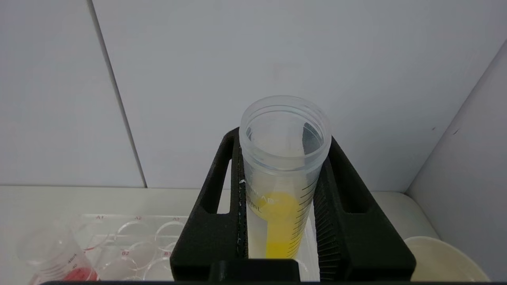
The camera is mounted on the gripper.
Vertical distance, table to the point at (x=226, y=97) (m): 0.155
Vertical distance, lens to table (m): 0.298
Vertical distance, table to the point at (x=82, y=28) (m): 0.222
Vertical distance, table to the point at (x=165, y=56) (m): 0.200
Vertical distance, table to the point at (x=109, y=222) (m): 0.000
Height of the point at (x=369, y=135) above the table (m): 0.109
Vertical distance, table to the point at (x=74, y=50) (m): 0.201
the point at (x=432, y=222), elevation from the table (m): 0.000
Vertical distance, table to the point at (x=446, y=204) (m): 0.043
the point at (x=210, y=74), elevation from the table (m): 0.183
